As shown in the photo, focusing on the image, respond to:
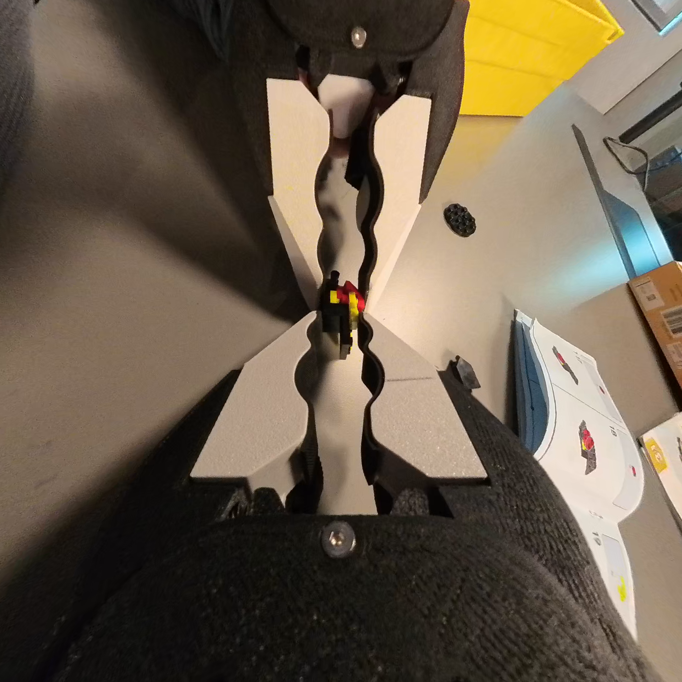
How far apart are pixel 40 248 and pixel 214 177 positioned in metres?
0.089

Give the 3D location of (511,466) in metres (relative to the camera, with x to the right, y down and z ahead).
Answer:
(0.039, 0.029, 0.066)

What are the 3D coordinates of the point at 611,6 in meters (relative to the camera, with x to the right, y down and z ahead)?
(1.822, -2.248, 1.925)

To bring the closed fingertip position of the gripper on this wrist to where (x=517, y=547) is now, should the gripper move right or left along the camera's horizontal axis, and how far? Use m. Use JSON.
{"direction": "right", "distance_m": 0.033}

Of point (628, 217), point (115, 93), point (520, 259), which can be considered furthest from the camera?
point (628, 217)

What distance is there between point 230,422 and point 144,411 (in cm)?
6.4

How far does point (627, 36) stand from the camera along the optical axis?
2.048 meters

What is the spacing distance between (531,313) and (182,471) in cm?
28.0

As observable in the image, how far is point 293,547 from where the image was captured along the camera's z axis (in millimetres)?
49

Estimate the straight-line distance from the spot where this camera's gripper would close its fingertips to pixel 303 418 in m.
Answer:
0.083

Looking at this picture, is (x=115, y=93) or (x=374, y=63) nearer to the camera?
(x=374, y=63)

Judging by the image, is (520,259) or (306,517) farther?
(520,259)

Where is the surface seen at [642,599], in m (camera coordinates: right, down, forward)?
(0.202, 0.173, 0.191)

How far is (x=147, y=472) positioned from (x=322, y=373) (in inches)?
3.76

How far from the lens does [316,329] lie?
124mm

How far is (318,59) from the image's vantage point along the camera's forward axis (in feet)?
0.366

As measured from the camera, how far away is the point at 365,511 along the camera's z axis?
13.9cm

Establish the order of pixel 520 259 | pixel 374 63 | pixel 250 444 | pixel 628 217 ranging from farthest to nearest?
pixel 628 217 > pixel 520 259 > pixel 374 63 > pixel 250 444

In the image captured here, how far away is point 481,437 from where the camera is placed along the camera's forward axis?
0.073 m

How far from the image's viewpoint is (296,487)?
0.130 m

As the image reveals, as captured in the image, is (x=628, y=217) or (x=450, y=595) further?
(x=628, y=217)

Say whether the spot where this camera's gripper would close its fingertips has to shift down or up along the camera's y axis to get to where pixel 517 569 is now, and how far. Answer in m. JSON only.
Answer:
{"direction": "down", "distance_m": 0.051}

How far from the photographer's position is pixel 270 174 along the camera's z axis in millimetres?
122

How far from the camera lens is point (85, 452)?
10.5 centimetres

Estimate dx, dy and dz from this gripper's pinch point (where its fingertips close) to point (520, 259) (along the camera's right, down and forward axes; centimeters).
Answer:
(17.1, -6.4, 11.9)

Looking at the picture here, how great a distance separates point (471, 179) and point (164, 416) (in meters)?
0.324
